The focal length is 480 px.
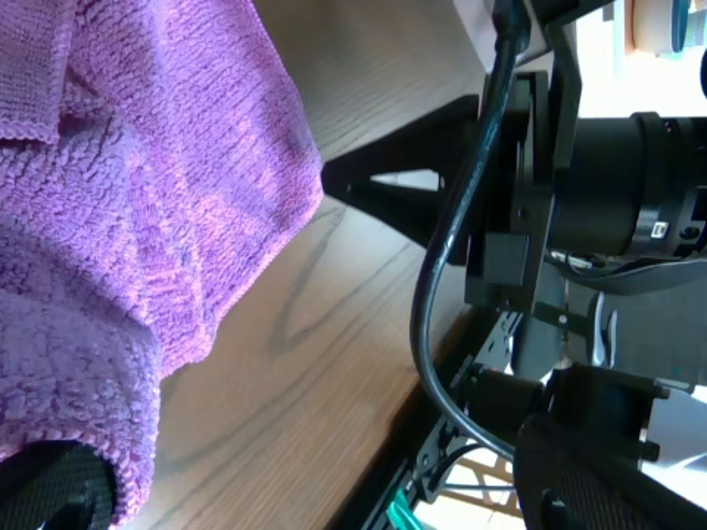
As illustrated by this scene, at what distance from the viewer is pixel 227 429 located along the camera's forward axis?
25.7cm

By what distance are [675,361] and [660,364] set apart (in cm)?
8.1

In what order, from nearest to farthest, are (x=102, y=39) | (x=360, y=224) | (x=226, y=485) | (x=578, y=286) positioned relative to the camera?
(x=102, y=39) < (x=226, y=485) < (x=360, y=224) < (x=578, y=286)

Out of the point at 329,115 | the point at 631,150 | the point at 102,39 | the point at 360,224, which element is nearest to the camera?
the point at 102,39

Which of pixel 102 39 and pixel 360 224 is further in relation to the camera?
pixel 360 224

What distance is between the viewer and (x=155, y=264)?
0.580ft

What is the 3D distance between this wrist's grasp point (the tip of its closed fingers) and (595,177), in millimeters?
153

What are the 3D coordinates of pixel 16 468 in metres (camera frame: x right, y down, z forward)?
(-0.048, 0.029, 0.064)

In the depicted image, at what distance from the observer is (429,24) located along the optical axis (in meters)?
0.388

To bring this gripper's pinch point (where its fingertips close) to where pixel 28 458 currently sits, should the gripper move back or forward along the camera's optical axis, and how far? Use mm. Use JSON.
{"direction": "back", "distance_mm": 28}

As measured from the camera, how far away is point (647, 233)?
0.191m

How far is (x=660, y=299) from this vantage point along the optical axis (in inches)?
122.92

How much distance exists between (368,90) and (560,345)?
171.9 centimetres

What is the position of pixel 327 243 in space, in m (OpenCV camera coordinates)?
(-0.018, -0.014, 0.313)

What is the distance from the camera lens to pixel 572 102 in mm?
175

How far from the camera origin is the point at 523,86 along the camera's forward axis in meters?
0.194

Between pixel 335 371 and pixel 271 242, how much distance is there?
0.114m

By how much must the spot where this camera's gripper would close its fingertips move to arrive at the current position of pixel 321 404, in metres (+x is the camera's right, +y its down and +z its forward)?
(-0.013, 0.060, 0.228)

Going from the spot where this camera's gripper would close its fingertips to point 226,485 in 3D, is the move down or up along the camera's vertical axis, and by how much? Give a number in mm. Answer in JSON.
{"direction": "down", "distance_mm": 89}

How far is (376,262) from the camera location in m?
0.361

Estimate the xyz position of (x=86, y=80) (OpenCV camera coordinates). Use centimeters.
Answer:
(-9.6, -6.7, 16.4)

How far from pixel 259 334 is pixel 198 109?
126 millimetres

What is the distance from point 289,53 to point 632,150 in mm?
179

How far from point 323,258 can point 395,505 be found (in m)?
0.205

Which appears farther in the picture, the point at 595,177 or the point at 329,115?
the point at 329,115

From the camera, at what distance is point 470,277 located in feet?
0.672

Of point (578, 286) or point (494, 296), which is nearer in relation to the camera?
point (494, 296)
